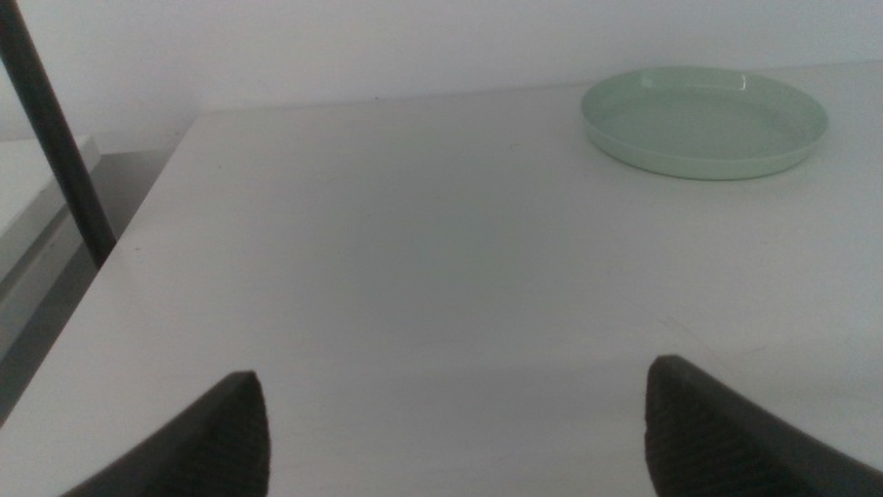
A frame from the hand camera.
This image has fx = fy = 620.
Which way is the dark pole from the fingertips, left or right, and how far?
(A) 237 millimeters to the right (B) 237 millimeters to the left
B
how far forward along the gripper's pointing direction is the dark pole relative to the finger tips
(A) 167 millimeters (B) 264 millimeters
B
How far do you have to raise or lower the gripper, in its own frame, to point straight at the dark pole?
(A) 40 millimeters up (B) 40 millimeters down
A
